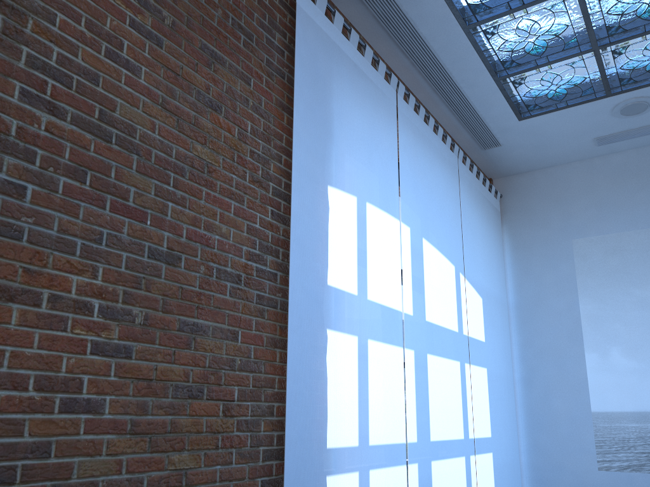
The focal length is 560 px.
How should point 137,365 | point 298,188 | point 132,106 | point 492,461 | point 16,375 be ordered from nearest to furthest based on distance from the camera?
point 16,375 < point 137,365 < point 132,106 < point 298,188 < point 492,461

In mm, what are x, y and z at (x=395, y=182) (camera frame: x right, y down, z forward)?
(518, -612, 4114)

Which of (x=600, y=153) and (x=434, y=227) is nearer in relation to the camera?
(x=434, y=227)

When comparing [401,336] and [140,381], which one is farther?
[401,336]

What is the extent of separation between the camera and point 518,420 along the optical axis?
5.97 m

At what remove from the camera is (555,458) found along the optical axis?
18.7 feet

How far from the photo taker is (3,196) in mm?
1748

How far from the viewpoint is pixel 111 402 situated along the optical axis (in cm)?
197

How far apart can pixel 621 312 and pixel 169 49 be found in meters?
5.07

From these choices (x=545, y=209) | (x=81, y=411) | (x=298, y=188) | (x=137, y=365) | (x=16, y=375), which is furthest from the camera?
(x=545, y=209)

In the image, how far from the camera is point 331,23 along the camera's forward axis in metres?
3.60

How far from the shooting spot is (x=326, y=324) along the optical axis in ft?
10.0

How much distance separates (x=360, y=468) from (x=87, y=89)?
7.71 ft

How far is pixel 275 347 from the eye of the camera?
2782mm

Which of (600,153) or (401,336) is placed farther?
(600,153)

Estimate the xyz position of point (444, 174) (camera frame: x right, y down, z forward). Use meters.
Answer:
(1.08, -0.83, 5.06)

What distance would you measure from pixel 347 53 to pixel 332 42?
19cm

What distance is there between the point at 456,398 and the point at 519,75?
2740mm

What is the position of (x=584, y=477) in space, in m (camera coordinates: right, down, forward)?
(2.55, 2.07, 5.51)

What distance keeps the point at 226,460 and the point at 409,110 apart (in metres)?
3.18

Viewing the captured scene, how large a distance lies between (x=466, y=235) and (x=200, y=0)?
11.3ft

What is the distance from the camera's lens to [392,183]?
4065 millimetres

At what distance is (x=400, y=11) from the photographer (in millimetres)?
3960
